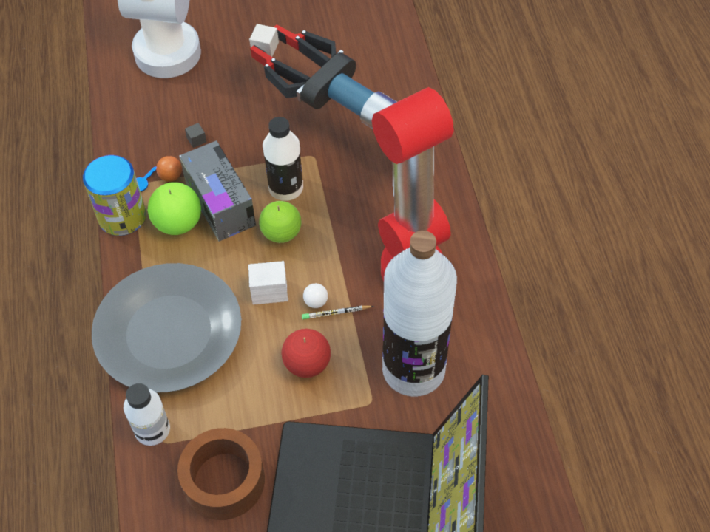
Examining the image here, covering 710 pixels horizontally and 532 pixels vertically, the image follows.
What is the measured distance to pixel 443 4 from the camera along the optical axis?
10.368ft

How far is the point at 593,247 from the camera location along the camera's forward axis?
266.1 cm

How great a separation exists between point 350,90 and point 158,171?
32.7cm

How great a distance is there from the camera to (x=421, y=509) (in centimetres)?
132.7

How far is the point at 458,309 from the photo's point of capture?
4.941ft

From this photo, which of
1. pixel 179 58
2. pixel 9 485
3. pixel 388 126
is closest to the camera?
pixel 388 126

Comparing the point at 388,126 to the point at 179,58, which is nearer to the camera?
the point at 388,126

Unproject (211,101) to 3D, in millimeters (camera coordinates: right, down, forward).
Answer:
(-240, -275, 1735)

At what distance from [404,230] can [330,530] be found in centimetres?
40.8

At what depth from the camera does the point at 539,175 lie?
9.159 feet

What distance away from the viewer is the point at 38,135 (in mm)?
2892

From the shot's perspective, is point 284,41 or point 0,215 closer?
point 284,41

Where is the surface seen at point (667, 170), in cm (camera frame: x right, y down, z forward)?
(84.1, -25.8, 279.6)

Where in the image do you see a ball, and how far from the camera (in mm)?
(168, 168), 1611 mm

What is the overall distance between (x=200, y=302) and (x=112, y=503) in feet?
3.184

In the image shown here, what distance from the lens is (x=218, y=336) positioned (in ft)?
4.839

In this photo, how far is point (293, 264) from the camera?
5.093 feet

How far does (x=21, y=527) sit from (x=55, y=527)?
7.3 cm
